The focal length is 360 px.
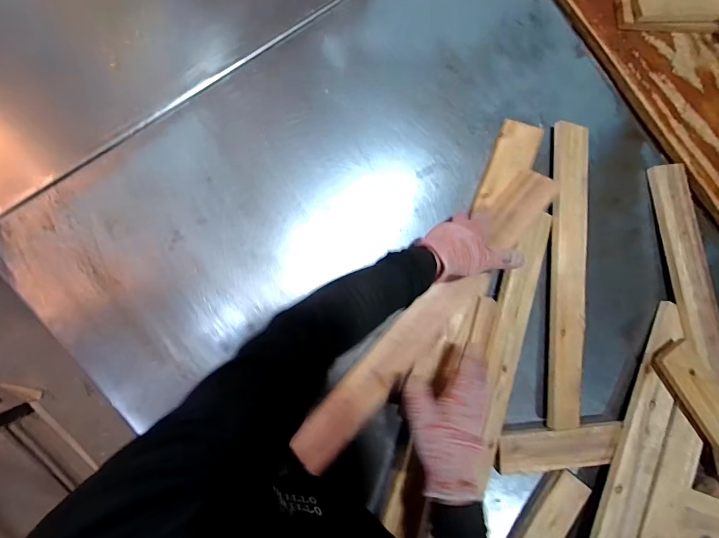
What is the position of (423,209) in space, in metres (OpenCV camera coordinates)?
(0.099, -0.092, 0.556)

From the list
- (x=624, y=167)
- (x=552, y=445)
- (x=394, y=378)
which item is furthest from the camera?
(x=624, y=167)

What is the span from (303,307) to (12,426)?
1298 mm

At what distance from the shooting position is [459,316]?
52.7cm

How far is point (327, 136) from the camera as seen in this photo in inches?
21.55

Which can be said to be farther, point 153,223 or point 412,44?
point 412,44

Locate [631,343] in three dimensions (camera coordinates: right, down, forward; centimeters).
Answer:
(45.4, 12.5, 59.7)

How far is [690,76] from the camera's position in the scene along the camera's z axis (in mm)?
623

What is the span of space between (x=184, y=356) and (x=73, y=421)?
1030mm

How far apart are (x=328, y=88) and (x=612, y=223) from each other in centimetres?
51.9

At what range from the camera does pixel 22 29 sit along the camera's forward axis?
1.807ft

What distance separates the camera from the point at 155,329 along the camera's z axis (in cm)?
50.4

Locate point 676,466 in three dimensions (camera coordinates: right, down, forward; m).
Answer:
(0.499, 0.311, 0.563)

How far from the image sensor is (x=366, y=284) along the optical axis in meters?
0.375

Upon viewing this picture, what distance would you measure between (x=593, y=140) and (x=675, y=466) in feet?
1.759

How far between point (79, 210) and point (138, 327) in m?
0.179

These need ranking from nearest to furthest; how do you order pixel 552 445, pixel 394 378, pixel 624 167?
pixel 394 378, pixel 552 445, pixel 624 167

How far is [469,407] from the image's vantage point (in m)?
0.432

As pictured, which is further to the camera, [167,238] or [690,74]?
[690,74]

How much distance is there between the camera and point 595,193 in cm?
60.1

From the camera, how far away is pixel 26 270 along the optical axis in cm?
48.0

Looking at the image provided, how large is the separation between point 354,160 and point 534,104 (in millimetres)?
317

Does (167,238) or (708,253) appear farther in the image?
(708,253)
